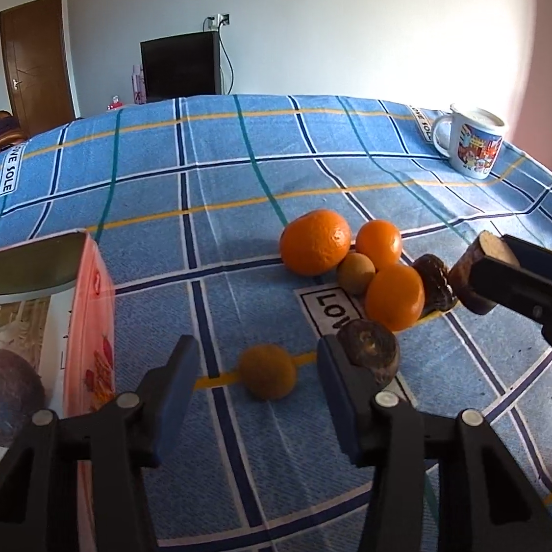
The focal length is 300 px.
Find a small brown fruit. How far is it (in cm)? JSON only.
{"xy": [267, 370], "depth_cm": 12.7}
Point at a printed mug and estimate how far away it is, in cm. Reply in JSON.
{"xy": [477, 131], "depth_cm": 30.1}
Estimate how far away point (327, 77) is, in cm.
111.4
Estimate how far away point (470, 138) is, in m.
0.318
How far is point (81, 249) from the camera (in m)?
0.166
